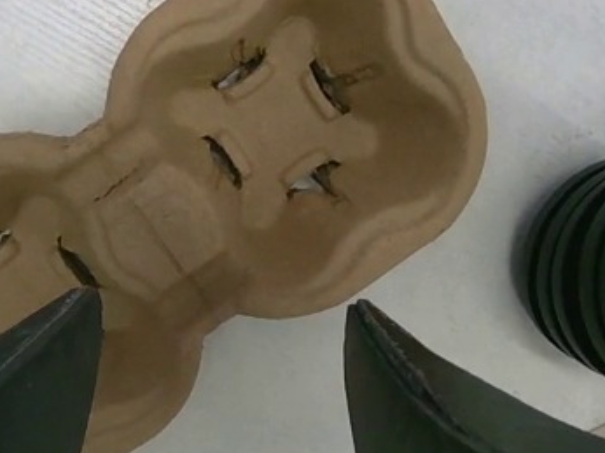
Operator: What side-to-side motion aligns the claw with the brown pulp cup carrier near (146, 219)? Roughly is fine.
Robot: Around 1 inch to the left.
Operator: Along the approach axis only, how far from the fingertips to the brown pulp cup carrier near (146, 219)? Roughly is fine.
Robot: Something like 2 inches.
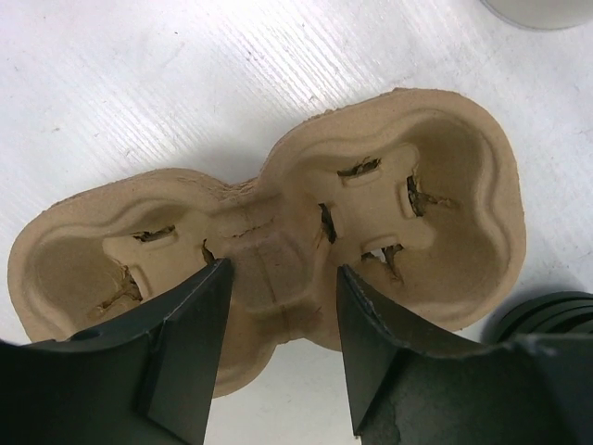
Operator: What side-to-side motion aligns the claw with the brown pulp two-cup carrier near (435, 213)? Roughly is fine.
Robot: Around 3 inches to the right.
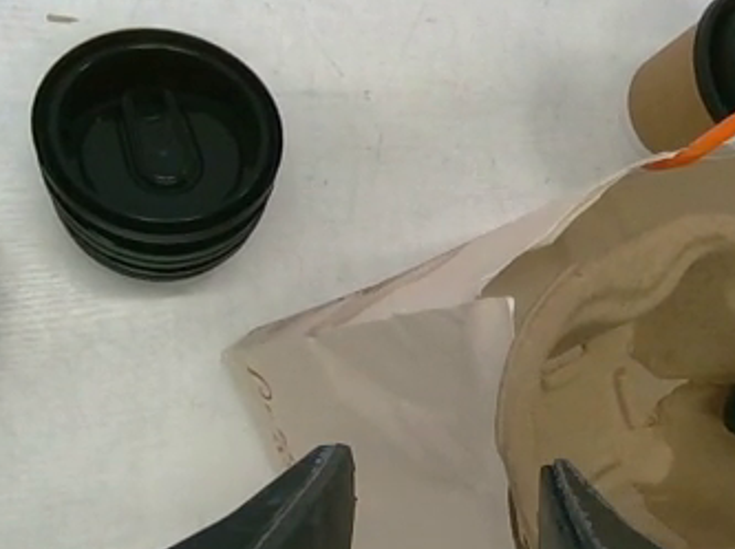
Operator: What side-to-side motion aligns the claw with the takeout coffee near (731, 60)? Roughly is fine.
Robot: Around 5 inches to the right.
